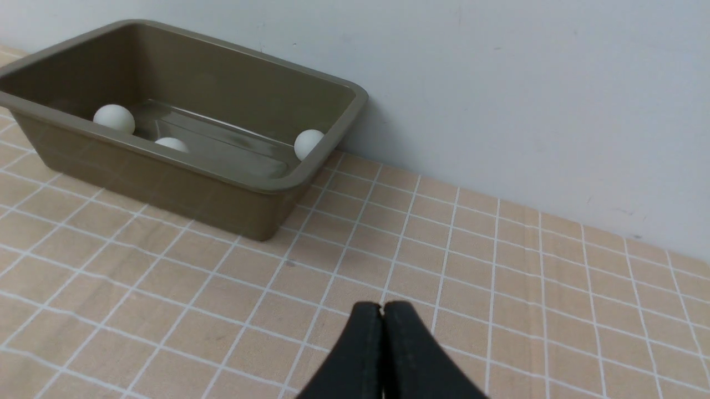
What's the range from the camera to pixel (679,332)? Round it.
48 centimetres
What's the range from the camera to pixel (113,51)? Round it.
56 centimetres
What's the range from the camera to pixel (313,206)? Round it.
52 centimetres
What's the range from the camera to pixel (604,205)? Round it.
57 centimetres
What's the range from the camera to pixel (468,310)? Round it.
45 centimetres
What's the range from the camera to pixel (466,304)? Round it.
45 centimetres
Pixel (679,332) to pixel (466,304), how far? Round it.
21 centimetres
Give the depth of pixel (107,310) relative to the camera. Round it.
38 centimetres
